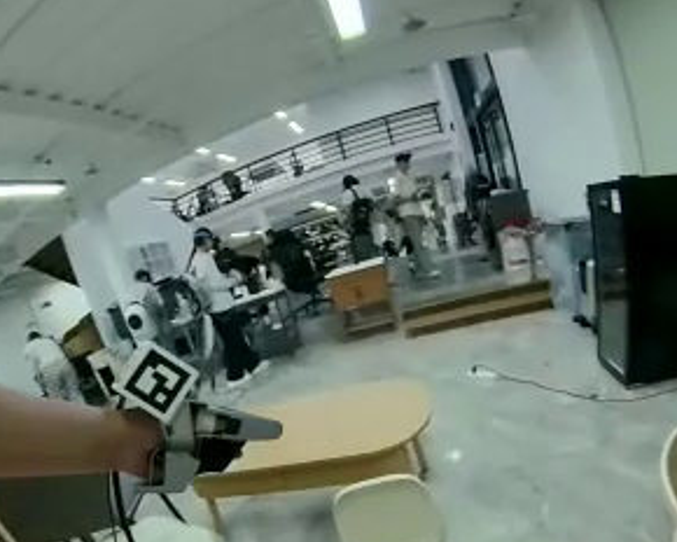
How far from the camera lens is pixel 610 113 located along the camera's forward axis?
7.823ft

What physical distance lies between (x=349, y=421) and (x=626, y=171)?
2.847 metres

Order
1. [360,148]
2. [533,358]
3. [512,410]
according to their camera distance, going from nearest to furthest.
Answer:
[512,410] → [533,358] → [360,148]

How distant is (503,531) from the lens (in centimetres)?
89.9

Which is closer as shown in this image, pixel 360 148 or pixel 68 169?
pixel 68 169

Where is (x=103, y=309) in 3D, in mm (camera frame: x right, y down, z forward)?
(-3410, 368, 4709)

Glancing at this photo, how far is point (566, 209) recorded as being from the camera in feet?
11.581

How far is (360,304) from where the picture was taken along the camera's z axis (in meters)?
3.795

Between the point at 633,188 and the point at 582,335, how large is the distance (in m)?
1.306

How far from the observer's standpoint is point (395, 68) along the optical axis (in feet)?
12.712

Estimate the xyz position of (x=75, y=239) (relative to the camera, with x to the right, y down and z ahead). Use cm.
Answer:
(-371.3, -67.6, 462.8)

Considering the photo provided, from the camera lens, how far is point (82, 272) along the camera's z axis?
468.4 cm

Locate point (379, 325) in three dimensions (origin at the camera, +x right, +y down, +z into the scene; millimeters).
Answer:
(451, 589, 3893)

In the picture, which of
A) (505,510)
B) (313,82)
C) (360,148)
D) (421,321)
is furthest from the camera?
(360,148)

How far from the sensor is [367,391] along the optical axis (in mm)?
1335

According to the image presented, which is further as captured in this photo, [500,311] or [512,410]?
[500,311]

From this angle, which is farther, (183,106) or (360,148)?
(360,148)

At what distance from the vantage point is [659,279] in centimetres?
140.1

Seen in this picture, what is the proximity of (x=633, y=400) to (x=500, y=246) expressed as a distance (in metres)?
2.608

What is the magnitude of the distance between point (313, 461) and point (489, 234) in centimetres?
392.9

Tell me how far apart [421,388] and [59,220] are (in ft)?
17.425

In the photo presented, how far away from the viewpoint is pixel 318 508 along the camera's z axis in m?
1.287

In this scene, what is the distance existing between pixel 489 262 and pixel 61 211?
18.415ft
